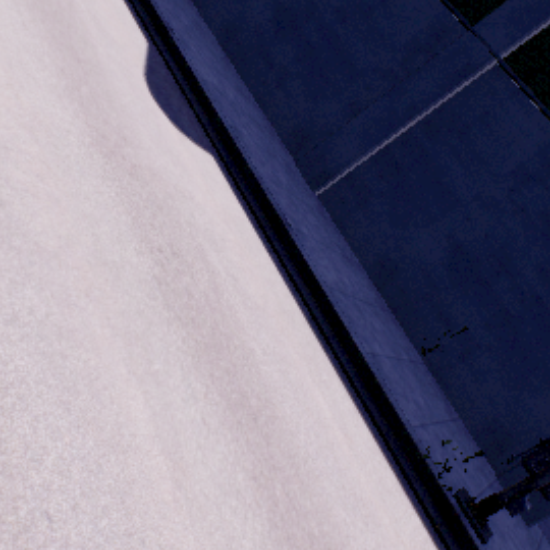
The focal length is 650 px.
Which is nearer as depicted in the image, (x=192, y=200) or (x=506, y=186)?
(x=192, y=200)

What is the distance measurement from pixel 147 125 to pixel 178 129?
121 centimetres

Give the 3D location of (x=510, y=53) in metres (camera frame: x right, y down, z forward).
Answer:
(5.08, -4.85, 14.18)

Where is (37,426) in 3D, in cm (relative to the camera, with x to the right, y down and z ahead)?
(-138, 87, 377)

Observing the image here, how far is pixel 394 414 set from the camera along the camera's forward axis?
9.65 m

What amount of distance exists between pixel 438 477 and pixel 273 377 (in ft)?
11.5

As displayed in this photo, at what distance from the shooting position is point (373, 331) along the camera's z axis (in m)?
11.7

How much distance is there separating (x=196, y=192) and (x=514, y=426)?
815 centimetres

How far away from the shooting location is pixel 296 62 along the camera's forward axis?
645 inches

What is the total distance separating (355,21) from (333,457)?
1194 cm

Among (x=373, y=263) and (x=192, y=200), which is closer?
(x=192, y=200)

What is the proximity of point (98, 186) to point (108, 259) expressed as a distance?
106 cm

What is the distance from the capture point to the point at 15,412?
3684 mm

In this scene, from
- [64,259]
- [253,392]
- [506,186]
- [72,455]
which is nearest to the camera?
[72,455]

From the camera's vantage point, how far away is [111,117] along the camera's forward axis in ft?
25.5

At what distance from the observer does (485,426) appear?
1333cm

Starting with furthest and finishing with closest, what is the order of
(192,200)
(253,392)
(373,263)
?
1. (373,263)
2. (192,200)
3. (253,392)

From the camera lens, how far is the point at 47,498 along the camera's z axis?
11.6 feet

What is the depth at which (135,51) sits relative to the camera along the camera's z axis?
34.8ft

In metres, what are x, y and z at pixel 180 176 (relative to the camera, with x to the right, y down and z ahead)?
(-1.30, -1.36, 8.69)

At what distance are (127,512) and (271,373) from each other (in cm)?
339

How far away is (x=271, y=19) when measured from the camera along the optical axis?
55.4ft

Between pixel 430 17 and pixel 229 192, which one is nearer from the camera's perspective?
pixel 229 192
